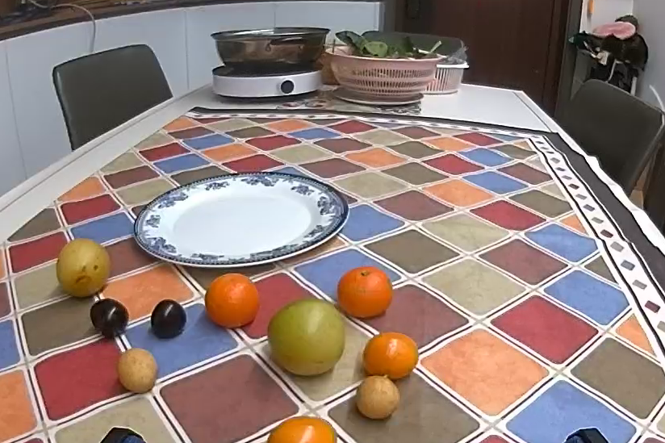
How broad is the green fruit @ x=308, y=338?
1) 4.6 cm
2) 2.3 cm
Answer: 1
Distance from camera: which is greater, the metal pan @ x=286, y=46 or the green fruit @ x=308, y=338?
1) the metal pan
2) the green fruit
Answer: 1
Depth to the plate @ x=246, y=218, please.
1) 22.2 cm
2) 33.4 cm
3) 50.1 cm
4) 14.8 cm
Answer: 3
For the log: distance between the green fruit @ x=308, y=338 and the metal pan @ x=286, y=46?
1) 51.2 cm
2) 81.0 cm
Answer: 2
